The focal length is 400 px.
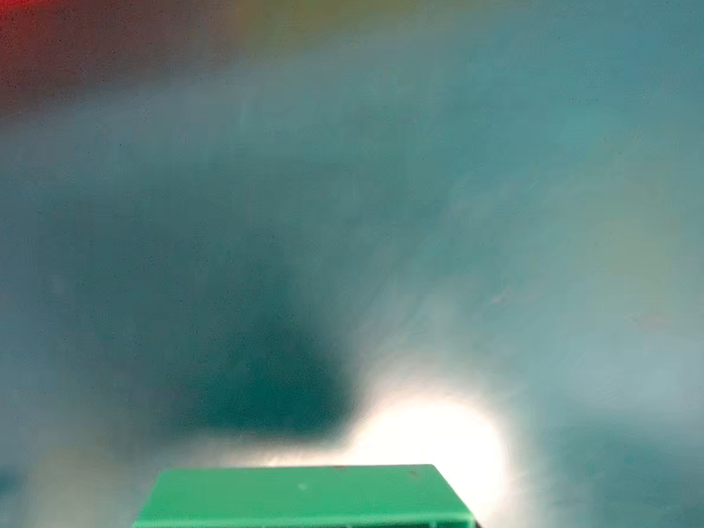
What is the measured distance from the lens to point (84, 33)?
113 millimetres

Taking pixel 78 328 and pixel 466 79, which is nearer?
pixel 78 328

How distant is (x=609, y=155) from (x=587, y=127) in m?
0.01

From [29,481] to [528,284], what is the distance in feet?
0.58

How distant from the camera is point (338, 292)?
132 millimetres

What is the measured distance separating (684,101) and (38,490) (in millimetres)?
248

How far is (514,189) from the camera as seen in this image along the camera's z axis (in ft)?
0.47

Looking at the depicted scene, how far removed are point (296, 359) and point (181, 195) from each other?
6.2 cm

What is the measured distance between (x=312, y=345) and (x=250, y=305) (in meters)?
0.02

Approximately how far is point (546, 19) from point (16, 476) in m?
0.22

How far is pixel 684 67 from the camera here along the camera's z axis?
0.507 feet

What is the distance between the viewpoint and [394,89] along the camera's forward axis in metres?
0.13

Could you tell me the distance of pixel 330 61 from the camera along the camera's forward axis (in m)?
0.13

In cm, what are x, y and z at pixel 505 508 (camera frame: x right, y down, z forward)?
(5.4, 8.2, 14.7)

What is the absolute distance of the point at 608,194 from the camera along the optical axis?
0.495 feet

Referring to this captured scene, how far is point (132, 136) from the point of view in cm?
11.7

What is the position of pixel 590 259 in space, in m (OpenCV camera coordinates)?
(0.081, -0.001, 0.150)

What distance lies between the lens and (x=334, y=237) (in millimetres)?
131

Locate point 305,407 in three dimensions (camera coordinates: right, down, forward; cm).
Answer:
(-1.7, 4.5, 13.1)

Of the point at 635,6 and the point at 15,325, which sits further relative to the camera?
the point at 635,6

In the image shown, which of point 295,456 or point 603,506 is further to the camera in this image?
point 603,506
